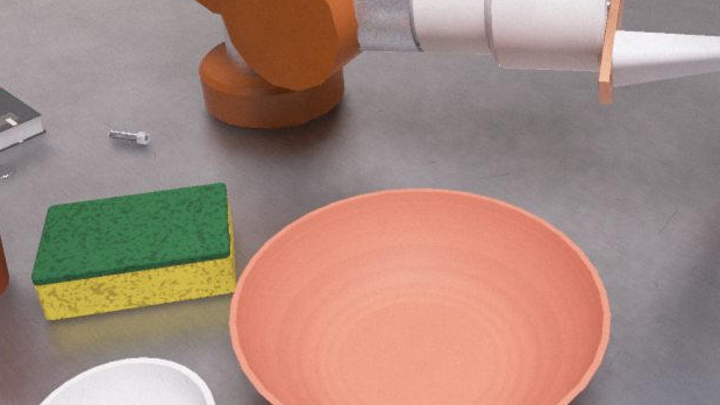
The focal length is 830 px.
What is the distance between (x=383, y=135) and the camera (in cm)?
61.4

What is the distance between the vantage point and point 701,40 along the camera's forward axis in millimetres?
422

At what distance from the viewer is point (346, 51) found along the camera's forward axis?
0.494 m

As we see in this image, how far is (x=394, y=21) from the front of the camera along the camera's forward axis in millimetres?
481

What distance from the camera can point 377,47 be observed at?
0.505 metres

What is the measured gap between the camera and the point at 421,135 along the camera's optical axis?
61.1 cm

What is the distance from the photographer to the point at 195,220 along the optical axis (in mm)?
486

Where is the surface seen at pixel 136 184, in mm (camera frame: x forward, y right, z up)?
(578, -154, 13)

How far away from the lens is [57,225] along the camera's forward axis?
489mm

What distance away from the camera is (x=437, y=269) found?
47.0 centimetres

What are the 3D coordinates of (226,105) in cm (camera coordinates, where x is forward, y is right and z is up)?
(62.2, -10.0, 7.3)

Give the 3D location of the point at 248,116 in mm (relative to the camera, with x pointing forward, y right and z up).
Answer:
(620, -83, 64)
